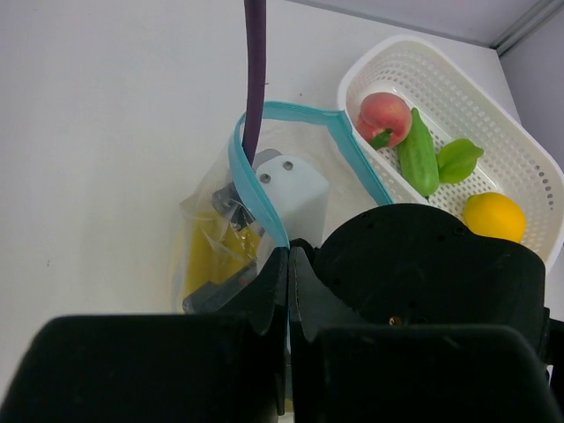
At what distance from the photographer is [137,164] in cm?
39.3

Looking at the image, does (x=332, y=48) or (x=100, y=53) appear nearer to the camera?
(x=100, y=53)

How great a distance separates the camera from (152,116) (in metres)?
0.418

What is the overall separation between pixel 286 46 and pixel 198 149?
232 millimetres

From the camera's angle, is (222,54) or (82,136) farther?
(222,54)

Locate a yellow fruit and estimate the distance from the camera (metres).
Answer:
[493,216], 0.462 metres

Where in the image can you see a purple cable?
(255,79)

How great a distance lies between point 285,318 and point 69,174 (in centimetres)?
37.3

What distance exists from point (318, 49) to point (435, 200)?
0.297 metres

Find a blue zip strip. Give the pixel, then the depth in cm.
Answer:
[254,189], 16.9 cm

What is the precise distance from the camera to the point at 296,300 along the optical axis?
0.090 m

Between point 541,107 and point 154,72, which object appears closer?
point 154,72

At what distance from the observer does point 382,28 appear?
0.614 metres

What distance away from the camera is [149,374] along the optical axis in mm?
31

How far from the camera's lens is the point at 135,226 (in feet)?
1.212

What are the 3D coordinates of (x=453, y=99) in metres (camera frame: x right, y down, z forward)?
(0.257, -0.174, 0.526)

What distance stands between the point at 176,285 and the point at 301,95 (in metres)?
0.315

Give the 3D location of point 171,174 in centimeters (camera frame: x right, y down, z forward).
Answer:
(-13.4, -4.4, 40.1)

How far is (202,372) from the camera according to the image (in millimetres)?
31

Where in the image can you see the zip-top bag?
[204,231]

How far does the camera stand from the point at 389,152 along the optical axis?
51.3 centimetres
